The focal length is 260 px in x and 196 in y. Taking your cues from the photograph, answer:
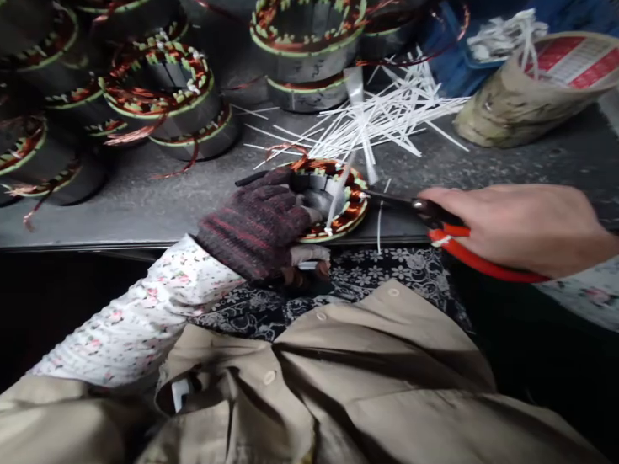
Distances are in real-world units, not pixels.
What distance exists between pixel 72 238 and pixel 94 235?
3.2 cm

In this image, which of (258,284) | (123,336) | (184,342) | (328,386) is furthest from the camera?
(258,284)

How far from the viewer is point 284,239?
0.219 metres

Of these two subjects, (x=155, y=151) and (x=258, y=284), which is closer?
(x=155, y=151)

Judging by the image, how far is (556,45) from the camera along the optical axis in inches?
11.57

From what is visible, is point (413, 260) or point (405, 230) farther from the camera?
point (413, 260)

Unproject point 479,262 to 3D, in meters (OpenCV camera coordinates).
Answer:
(0.131, 0.033, 0.250)

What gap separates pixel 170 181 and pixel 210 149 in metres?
0.077

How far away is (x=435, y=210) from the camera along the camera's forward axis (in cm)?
25.9

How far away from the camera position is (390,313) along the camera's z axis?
41.2 cm

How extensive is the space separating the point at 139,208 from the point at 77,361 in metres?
0.226

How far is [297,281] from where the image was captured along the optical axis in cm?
80.5

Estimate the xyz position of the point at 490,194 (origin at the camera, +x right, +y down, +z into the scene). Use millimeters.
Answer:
(137, -40, 246)

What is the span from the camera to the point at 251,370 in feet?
0.882

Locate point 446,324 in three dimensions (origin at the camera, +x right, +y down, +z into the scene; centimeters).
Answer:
(17.2, 16.2, 40.2)

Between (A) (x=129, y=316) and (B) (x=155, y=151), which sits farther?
(B) (x=155, y=151)

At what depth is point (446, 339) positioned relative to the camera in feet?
1.300

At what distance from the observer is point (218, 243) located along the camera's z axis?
211 mm

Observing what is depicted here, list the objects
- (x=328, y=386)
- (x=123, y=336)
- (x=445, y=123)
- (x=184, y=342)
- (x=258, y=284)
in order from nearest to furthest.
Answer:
1. (x=123, y=336)
2. (x=328, y=386)
3. (x=445, y=123)
4. (x=184, y=342)
5. (x=258, y=284)

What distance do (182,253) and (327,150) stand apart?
0.247 meters

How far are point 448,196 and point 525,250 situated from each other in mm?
74

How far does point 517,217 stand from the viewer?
8.93 inches

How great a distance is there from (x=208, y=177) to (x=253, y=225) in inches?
6.87
